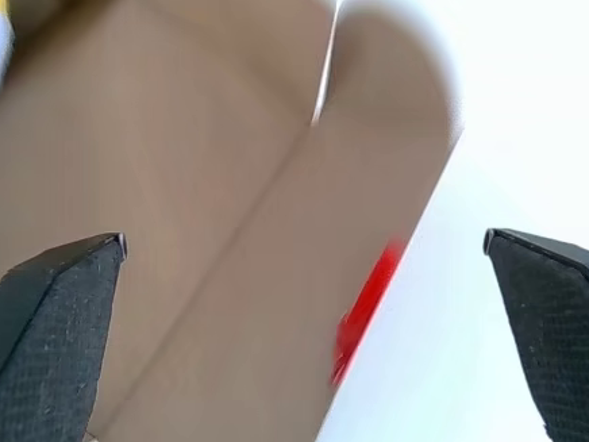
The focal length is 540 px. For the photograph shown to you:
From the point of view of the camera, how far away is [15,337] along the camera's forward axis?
62 millimetres

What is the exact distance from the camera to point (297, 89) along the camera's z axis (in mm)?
252

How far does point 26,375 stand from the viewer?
63 mm

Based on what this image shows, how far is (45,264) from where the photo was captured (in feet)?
0.26

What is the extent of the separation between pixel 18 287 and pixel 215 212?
0.531 ft

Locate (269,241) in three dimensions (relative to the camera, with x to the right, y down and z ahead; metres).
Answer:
(-0.011, 0.009, 0.233)

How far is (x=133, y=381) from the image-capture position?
0.20m

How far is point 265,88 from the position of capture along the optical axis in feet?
0.82

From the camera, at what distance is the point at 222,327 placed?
218mm

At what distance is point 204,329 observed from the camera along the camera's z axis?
0.22m

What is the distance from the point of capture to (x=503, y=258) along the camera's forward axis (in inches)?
3.92

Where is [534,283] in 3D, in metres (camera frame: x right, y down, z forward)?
(0.039, 0.010, 0.087)

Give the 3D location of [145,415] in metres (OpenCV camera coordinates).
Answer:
(-0.057, 0.074, 0.202)
